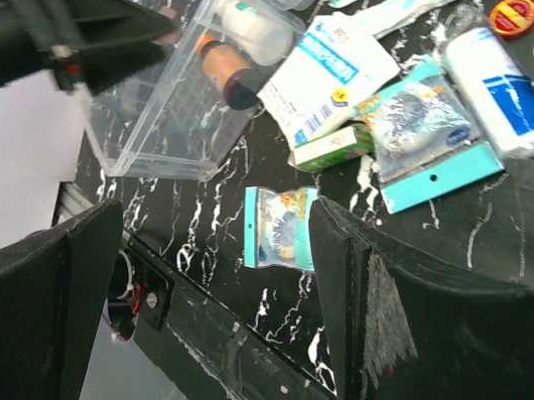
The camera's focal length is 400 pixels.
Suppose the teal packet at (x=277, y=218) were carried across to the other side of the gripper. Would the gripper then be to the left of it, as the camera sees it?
No
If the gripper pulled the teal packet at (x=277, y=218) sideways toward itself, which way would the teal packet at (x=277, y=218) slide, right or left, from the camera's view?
Left
